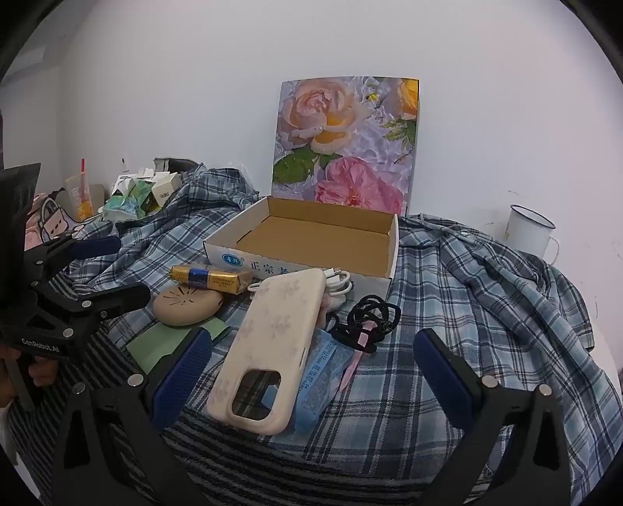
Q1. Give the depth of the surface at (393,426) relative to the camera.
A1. 13.2 cm.

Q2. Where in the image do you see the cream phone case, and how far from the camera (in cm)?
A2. (269,350), 15.7 cm

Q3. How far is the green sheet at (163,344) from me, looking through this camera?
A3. 18.1 cm.

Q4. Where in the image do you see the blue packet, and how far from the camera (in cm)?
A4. (321,383), 14.4 cm

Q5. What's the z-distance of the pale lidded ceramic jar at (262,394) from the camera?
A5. The camera can't see the pale lidded ceramic jar from here.

